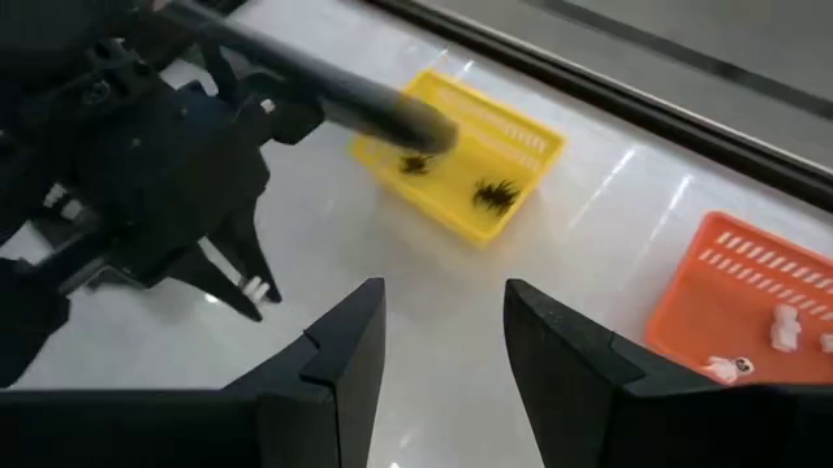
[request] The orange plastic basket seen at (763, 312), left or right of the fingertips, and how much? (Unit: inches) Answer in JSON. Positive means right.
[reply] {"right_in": 9.9}
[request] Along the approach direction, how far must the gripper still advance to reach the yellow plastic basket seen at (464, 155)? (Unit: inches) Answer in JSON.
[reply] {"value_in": 12.3}
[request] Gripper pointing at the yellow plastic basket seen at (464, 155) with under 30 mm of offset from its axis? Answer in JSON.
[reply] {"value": false}
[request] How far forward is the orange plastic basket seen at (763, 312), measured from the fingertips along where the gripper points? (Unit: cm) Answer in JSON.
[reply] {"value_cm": 17.9}
